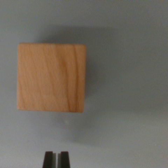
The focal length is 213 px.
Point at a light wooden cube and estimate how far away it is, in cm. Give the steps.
Location: (52, 77)
Edge pixels: (17, 76), (85, 78)
Span in the image = √((85 - 17)² + (78 - 76)²) = 68 px
Real span ≈ 4.4 cm
Distance = focal length × real span / span in the image = 213 × 4.4 / 68 = 13.8 cm
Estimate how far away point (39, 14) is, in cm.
17.5
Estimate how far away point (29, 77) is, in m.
0.138
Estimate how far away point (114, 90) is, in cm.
17.9
